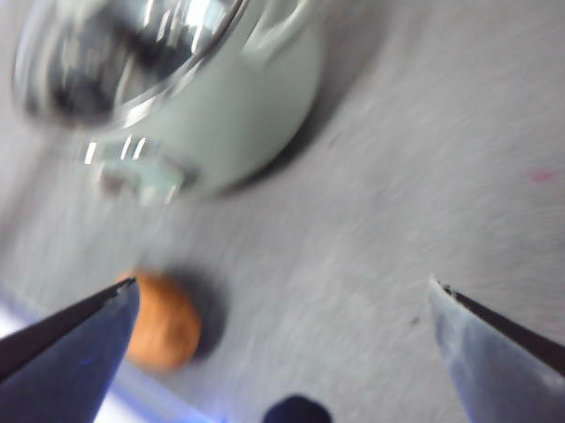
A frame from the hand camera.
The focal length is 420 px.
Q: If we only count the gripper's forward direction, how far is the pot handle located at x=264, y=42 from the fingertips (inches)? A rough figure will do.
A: 7in
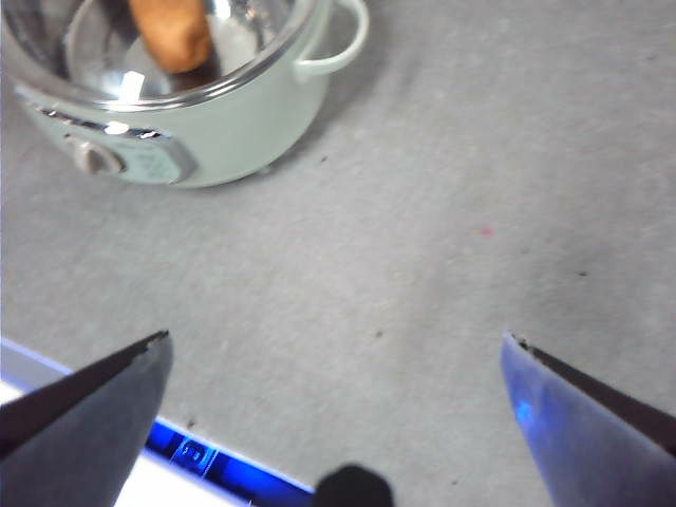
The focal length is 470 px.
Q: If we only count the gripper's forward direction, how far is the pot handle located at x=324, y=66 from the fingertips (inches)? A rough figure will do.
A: 9in
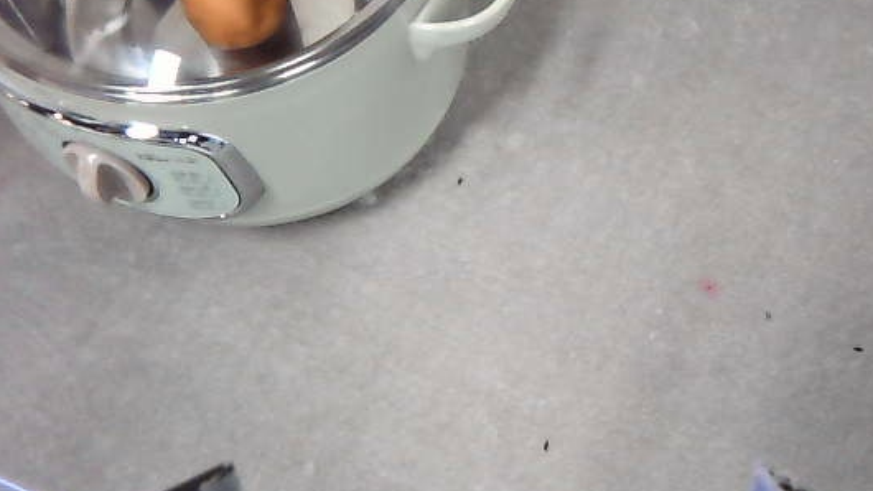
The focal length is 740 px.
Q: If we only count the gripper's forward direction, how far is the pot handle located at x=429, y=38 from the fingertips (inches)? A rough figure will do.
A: 10in
